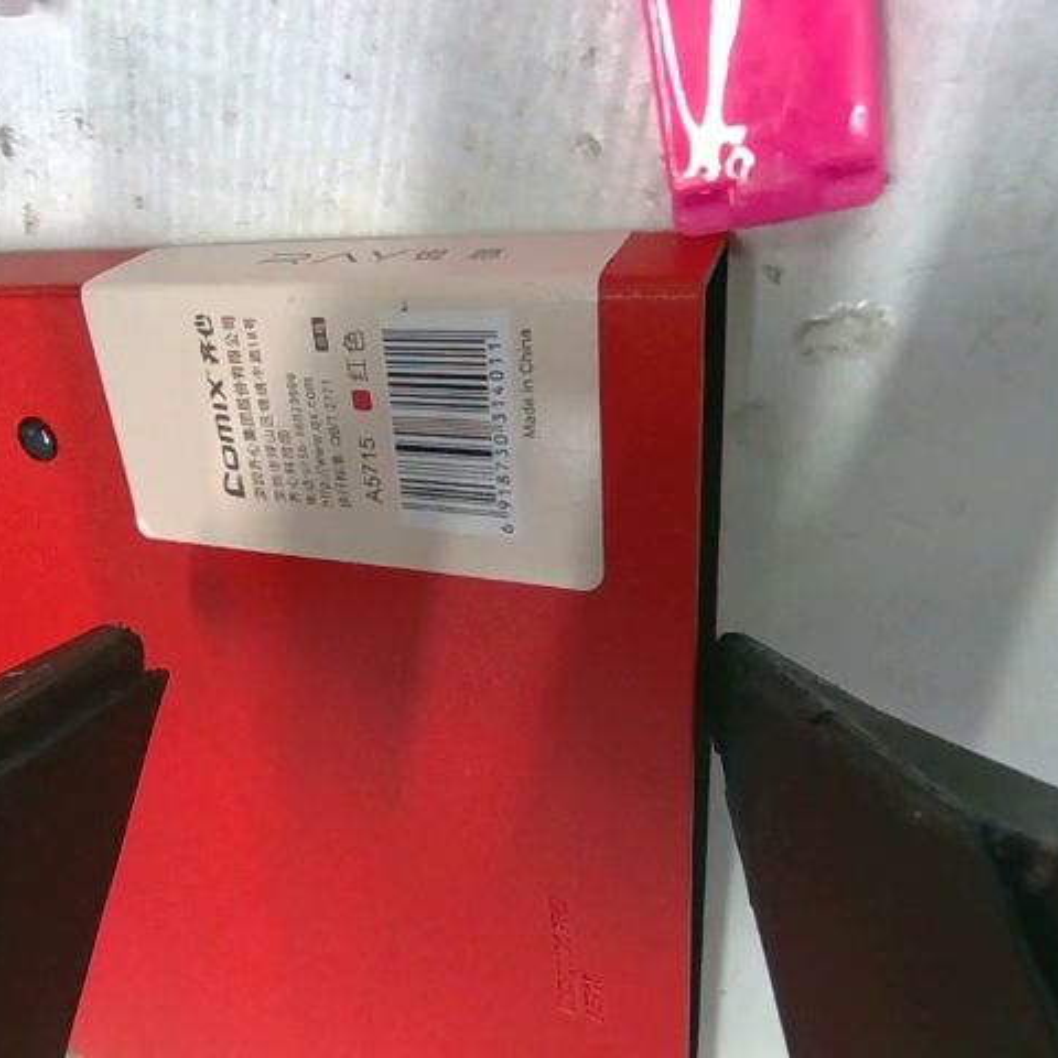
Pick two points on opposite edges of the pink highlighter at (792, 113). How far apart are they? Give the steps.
Physical span ≈ 2.5 cm
Edges: (659, 118), (884, 110)
Span in the image = √((884 - 659)² + (118 - 110)²) = 225 px
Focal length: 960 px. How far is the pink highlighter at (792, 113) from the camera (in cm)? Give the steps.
Depth = focal length × physical span / span in the image = 960 × 2.5 / 225 = 10.7 cm
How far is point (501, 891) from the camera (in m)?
0.163
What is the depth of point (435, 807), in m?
0.159
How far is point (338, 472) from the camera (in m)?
0.134
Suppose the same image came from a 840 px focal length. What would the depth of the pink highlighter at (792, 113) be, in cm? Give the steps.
Depth = focal length × physical span / span in the image = 840 × 2.5 / 225 = 9.3 cm
